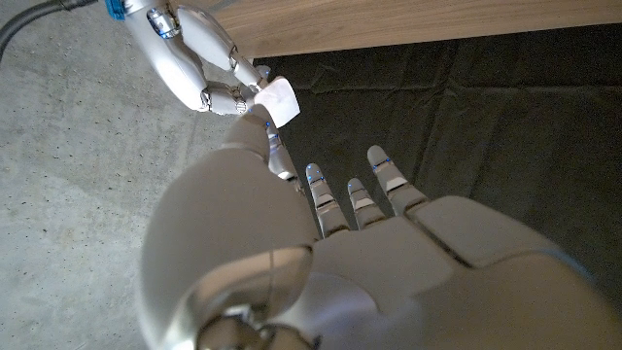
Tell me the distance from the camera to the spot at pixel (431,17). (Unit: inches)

approximately 15.8 inches

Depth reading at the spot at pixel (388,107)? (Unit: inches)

approximately 22.2 inches

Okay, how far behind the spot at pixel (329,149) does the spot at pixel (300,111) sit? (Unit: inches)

approximately 4.0 inches

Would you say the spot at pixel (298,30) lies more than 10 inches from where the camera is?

yes

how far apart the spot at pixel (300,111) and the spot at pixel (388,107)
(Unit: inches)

approximately 12.6 inches

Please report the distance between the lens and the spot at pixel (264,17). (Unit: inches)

approximately 22.7 inches

